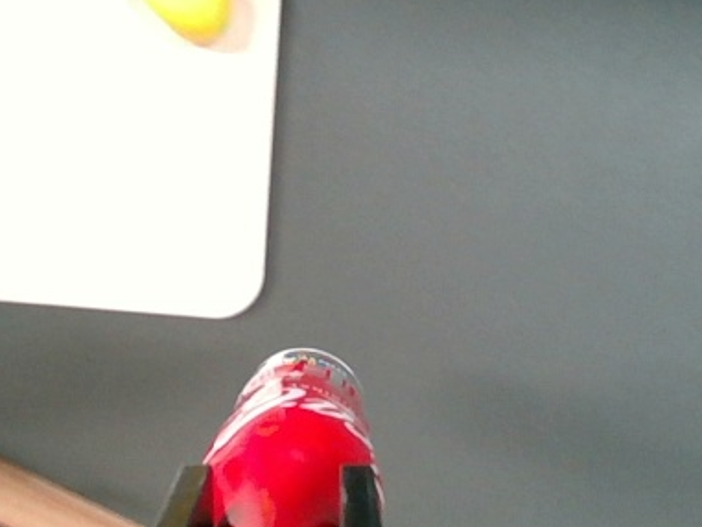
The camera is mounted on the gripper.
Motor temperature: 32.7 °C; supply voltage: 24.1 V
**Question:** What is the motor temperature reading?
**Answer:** 32.7 °C

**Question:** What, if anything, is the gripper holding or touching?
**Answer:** The gripper has a red can with white lettering between its fingers.

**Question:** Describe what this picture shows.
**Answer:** A gripper's dark fingers are around a red can above a grey surface, with a white board holding a yellow object at the upper left and a wooden-looking edge at the lower left.

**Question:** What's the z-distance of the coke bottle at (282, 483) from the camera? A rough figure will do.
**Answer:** 0.15m

